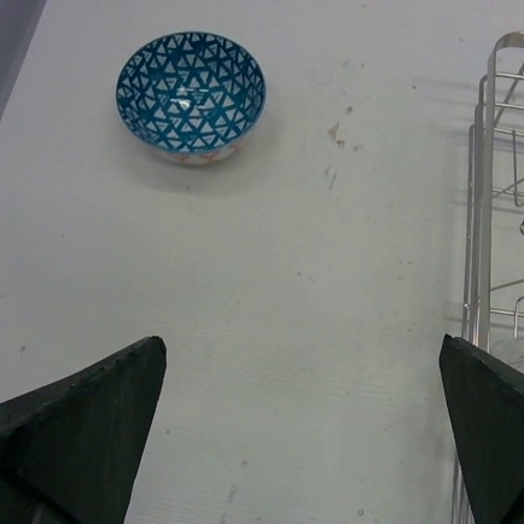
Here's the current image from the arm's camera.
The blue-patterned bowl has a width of 11cm.
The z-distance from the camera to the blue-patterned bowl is 41cm.
